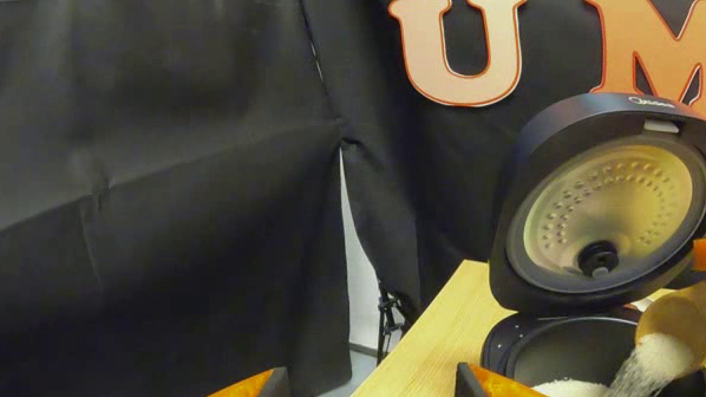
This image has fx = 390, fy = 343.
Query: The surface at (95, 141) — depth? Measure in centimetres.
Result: It's roughly 45.0 centimetres from the lens.
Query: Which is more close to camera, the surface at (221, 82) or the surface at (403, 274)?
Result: The surface at (221, 82) sits closer.
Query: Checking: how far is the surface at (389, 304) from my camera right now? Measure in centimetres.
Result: The camera is 121.1 centimetres from the surface at (389, 304).
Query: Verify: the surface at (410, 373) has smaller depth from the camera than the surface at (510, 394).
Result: Nope
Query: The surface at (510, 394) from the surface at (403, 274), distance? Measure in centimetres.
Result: Best guess: 107.1 centimetres.
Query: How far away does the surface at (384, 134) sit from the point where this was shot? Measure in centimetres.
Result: Looks like 98.9 centimetres.
